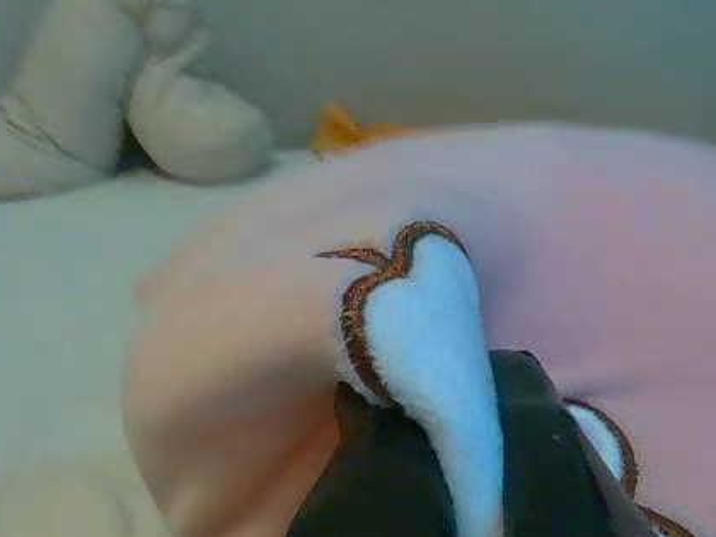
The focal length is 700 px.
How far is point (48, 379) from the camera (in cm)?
54.6
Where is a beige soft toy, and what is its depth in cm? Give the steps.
Location: (205, 135)
Endpoints: (150, 57), (236, 178)
Span in pixels = sqrt((236 - 150)**2 + (178 - 57)**2) = 148 px
Real span ~ 20.4 cm
Distance = focal length * real span / span in pixels = 700 * 20.4 / 148 = 96.5 cm
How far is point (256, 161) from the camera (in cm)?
100.9
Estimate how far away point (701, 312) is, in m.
0.128
